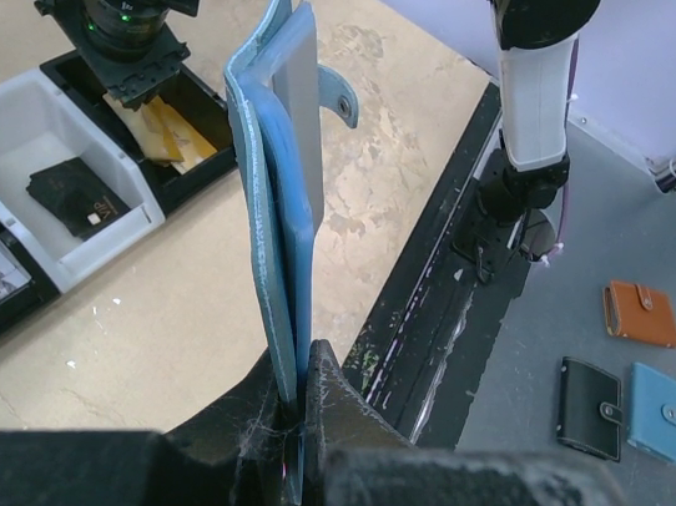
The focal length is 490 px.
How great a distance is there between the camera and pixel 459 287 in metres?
0.61

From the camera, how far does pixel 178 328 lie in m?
0.48

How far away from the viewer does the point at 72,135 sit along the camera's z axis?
1.594ft

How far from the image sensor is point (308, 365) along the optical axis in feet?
0.38

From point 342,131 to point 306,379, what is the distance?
57.9cm

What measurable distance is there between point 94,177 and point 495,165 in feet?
1.74

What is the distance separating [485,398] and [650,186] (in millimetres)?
512

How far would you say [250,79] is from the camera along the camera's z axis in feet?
0.36

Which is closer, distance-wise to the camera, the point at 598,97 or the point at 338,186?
the point at 338,186

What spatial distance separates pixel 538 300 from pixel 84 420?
540mm

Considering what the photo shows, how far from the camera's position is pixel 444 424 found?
522 mm

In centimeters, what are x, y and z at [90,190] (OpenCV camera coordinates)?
(-25.9, -6.6, 50.3)

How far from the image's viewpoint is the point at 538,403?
0.57 metres

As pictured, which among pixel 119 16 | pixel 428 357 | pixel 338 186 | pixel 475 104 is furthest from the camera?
pixel 475 104

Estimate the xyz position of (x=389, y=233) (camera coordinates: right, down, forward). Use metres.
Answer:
(0.065, -0.024, 0.613)

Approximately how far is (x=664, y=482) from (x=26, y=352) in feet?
2.37

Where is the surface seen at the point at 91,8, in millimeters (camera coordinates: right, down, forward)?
(-172, -171, 339)

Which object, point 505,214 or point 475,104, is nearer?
point 505,214

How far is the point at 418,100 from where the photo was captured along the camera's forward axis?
2.390 ft

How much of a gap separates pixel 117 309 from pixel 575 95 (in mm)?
766

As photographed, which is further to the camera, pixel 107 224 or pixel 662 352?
pixel 662 352

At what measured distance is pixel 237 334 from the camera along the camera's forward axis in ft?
1.64

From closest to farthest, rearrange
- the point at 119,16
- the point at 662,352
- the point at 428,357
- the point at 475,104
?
the point at 119,16 → the point at 428,357 → the point at 662,352 → the point at 475,104
